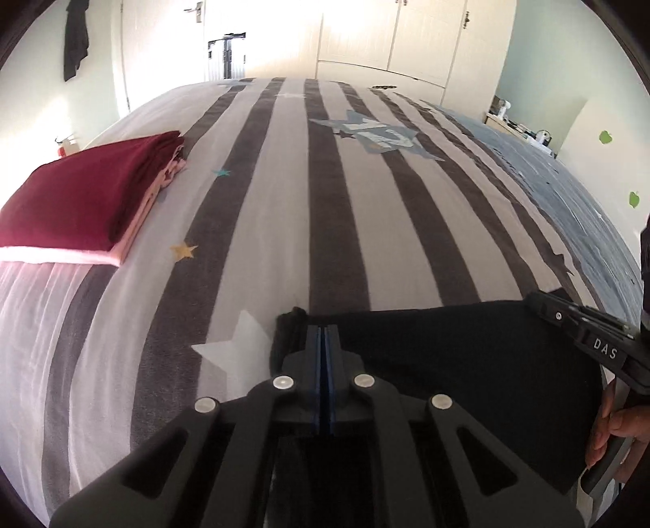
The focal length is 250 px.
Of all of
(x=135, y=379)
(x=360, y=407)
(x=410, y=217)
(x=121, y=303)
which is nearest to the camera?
(x=360, y=407)

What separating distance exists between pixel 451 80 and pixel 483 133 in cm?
90.2

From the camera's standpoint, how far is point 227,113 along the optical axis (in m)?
0.354

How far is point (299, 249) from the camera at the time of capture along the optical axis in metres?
0.171

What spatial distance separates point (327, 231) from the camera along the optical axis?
7.35 inches

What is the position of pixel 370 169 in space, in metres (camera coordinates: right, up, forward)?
(0.057, 0.107, 0.263)

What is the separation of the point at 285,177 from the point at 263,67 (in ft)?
4.054

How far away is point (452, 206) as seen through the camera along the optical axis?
238 mm

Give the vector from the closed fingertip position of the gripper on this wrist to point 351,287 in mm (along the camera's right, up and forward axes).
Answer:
(20, 20, 26)

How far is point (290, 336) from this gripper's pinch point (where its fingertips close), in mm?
16

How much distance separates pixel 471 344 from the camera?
0.125 m

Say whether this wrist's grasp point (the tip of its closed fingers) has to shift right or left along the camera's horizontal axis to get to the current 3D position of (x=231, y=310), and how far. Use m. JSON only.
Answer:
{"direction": "left", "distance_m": 0.051}

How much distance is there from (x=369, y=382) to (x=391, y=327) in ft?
0.213

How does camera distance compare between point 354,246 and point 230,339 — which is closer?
point 230,339

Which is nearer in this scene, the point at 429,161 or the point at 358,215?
the point at 358,215

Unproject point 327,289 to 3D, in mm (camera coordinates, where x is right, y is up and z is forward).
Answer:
(5, -15, 154)

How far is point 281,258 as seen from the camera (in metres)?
0.165

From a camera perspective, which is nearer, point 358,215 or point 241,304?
point 241,304

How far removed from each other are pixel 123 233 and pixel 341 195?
18.8 centimetres

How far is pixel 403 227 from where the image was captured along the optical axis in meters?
0.202

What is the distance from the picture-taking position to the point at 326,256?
0.171m

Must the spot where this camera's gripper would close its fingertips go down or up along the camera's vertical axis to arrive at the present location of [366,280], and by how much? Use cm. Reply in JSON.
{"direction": "up", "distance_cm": 2.4}

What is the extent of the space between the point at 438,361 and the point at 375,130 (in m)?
0.356

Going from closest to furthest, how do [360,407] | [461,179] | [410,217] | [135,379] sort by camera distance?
[360,407] → [135,379] → [410,217] → [461,179]

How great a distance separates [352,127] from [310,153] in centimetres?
13.3

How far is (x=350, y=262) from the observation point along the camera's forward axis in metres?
0.171

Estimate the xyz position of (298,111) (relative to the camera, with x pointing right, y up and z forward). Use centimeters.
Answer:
(-3.8, 26.8, 37.6)
